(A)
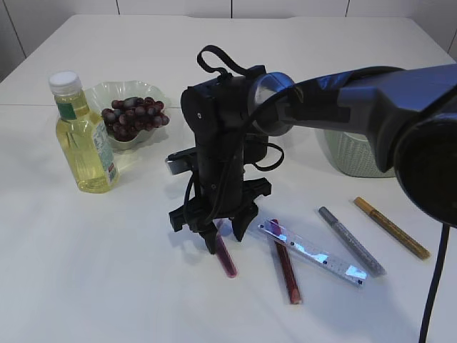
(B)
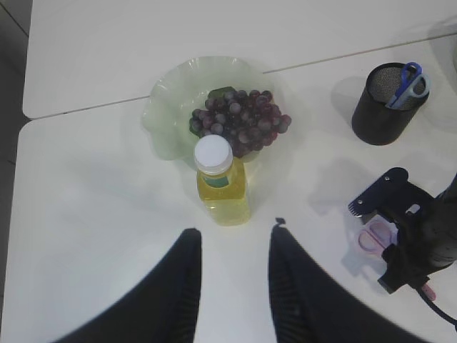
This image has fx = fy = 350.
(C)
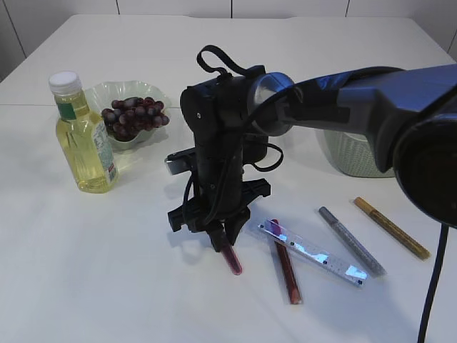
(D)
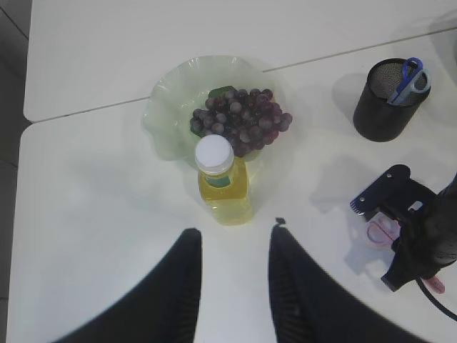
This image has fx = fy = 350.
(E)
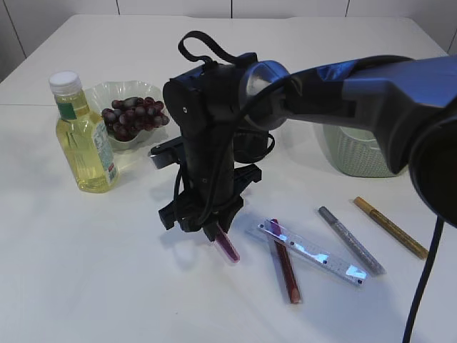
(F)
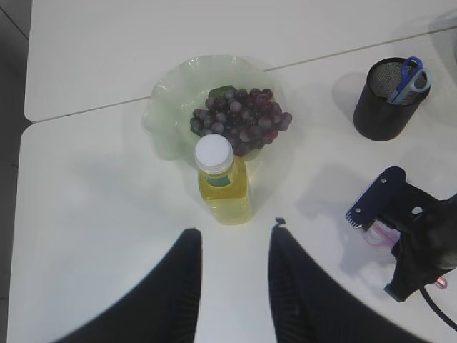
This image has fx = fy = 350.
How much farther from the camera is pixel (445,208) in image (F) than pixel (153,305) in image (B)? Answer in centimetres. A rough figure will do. 25
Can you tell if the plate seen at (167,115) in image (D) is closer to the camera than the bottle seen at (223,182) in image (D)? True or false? False
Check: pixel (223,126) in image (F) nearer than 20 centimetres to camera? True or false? False
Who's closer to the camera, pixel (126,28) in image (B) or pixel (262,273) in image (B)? pixel (262,273) in image (B)
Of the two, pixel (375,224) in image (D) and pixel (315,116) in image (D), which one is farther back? pixel (315,116) in image (D)
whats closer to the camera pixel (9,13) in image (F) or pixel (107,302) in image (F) pixel (107,302) in image (F)
